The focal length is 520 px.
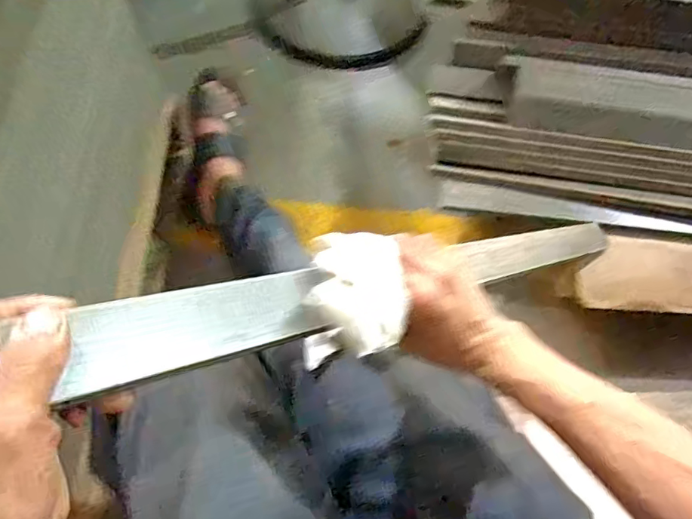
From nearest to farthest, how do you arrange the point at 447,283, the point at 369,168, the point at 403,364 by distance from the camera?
1. the point at 447,283
2. the point at 403,364
3. the point at 369,168

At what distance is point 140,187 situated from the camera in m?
0.776

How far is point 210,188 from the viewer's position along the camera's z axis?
836mm

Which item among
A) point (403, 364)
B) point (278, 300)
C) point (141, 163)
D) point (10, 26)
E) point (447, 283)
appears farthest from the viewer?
point (141, 163)

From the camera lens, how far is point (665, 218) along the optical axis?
765mm

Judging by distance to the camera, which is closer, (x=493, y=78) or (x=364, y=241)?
(x=364, y=241)

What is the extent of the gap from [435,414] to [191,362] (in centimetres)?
25.1

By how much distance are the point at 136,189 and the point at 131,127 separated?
91 millimetres

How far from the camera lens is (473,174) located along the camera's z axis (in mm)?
813

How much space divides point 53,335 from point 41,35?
51.7cm

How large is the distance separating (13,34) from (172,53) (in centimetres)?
43.2

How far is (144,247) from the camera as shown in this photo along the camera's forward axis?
77.1 cm

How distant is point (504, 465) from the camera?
0.442m

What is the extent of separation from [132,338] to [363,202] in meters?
0.718

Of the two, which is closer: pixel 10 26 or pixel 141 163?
pixel 10 26

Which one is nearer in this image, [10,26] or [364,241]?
[364,241]

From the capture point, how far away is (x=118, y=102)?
0.746 m

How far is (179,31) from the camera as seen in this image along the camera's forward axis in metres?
1.080

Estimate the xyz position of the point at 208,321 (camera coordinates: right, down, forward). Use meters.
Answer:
(-0.084, 0.039, 0.324)

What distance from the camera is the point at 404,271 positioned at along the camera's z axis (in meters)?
0.388

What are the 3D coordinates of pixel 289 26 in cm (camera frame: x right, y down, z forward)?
(-11.1, -46.8, 105.8)

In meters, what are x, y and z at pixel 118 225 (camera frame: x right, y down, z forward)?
(-0.302, -0.044, 0.718)

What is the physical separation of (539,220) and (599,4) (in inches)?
13.92
